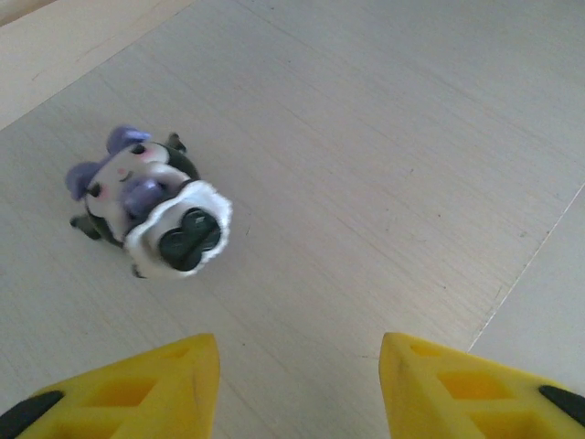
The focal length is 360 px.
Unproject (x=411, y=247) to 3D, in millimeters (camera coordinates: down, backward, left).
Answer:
(10, -131, -43)

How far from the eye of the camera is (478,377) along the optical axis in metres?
0.070

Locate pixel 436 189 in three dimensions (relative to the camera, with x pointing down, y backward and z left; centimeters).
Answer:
(-1.1, -14.0, -5.6)

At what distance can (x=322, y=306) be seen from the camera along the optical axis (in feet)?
0.402

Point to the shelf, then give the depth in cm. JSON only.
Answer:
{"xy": [366, 137], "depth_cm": 15.0}

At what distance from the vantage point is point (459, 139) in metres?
0.149

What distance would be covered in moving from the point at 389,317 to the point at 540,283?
0.393 ft

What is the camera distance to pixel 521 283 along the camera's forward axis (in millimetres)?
189

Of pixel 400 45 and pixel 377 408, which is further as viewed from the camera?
pixel 400 45

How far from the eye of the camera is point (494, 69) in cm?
16.4

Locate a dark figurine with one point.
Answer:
(151, 210)

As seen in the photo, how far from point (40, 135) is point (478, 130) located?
188mm

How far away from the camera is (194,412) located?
0.075 metres

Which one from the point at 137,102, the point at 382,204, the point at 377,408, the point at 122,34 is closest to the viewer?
the point at 377,408

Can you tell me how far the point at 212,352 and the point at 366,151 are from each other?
98 mm

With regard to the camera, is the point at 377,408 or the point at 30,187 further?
the point at 30,187

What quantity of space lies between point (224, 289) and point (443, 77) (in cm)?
13.4

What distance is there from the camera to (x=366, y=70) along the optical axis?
0.542 feet

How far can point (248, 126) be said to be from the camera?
0.154 meters
